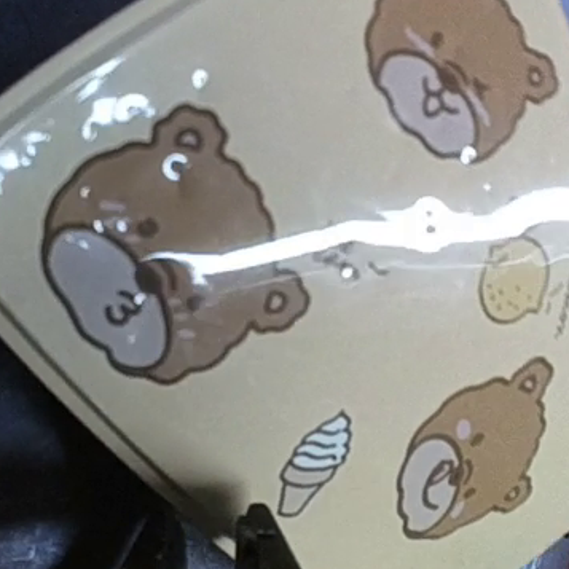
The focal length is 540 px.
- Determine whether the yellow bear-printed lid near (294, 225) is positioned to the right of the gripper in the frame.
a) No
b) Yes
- b)
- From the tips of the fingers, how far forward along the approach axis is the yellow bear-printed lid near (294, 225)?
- 15 mm.
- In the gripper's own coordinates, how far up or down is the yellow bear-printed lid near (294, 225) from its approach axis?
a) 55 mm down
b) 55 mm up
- b)
